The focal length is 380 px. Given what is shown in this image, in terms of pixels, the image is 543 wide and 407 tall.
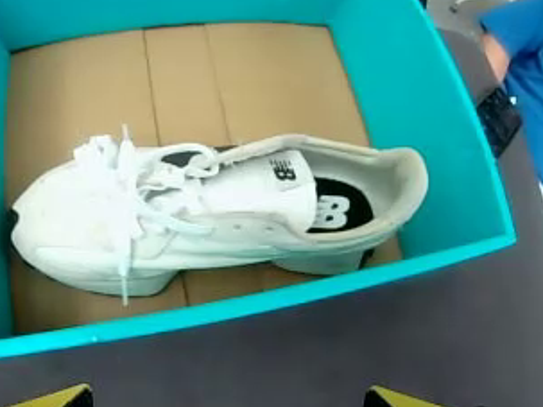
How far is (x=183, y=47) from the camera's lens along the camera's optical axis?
0.353m

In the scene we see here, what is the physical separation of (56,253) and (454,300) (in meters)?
0.373

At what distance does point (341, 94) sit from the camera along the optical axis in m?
0.388

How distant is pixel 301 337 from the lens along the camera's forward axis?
0.305 meters

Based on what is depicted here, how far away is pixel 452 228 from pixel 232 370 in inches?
8.45

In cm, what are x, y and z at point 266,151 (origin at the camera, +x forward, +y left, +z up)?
(23.2, 0.3, 3.2)

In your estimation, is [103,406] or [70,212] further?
[103,406]

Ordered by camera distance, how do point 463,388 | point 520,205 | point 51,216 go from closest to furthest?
point 51,216 < point 463,388 < point 520,205

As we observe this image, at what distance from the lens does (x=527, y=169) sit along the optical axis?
47.2cm

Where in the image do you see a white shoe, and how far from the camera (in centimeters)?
(189,219), 20.7 centimeters

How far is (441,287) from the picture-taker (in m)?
0.361

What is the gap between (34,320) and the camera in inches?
9.61

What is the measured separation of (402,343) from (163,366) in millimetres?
222

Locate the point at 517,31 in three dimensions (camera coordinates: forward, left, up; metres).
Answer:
(0.637, -0.542, 0.394)

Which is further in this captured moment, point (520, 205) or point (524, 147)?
point (524, 147)

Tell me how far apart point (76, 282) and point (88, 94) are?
18.2 centimetres

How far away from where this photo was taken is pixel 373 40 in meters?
0.344

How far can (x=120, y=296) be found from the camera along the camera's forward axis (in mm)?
270
